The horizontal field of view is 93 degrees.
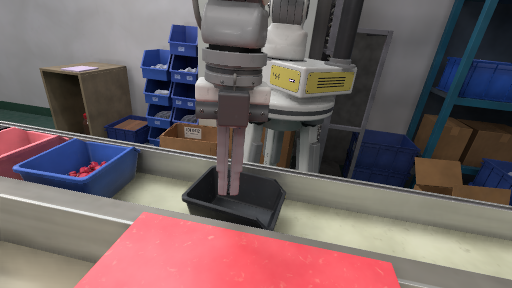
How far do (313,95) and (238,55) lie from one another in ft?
1.528

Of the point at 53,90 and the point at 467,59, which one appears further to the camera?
the point at 53,90

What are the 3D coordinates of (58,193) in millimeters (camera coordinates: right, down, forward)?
(-298, 75, 369)

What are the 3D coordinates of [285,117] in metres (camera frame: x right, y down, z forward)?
(0.082, -0.074, 0.683)

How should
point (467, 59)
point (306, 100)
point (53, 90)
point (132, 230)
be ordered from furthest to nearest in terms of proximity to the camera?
point (53, 90), point (467, 59), point (306, 100), point (132, 230)

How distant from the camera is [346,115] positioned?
2027 millimetres

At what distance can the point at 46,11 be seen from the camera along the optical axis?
2.191 metres

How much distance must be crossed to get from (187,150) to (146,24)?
124.2 cm

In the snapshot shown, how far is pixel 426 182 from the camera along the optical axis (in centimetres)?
151.8

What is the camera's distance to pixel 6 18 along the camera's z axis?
2289 mm

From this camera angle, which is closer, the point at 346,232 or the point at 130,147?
the point at 346,232

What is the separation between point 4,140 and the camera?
521 millimetres

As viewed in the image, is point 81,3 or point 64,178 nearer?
point 64,178

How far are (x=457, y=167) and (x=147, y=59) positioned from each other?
7.678 ft

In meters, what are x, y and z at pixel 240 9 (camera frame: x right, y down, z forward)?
(-0.014, -0.125, 0.228)

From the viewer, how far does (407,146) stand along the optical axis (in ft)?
5.918

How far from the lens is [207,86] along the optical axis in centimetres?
25.5

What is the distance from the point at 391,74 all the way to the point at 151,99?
1.914m

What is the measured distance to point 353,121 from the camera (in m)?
2.036

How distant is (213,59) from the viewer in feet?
0.781

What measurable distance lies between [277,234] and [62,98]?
7.890 feet

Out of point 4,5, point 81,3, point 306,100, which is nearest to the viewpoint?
point 306,100

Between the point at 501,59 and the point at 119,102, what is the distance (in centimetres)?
301.0
